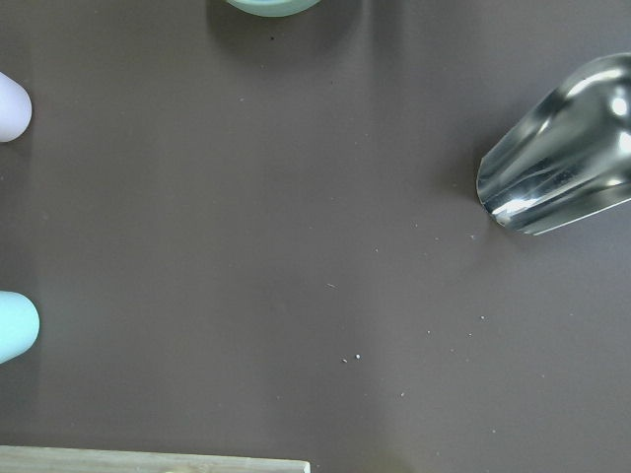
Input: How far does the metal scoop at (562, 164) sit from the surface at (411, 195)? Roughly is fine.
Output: 11 cm.
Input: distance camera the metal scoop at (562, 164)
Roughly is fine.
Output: 33 cm.
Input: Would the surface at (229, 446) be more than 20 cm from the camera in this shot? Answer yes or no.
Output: Yes.
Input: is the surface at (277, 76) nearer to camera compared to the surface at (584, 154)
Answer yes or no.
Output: No.
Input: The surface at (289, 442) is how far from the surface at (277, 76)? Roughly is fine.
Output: 31 cm.
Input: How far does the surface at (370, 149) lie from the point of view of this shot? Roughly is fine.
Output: 37 cm.
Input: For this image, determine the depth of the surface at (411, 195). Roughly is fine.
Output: 37 cm.
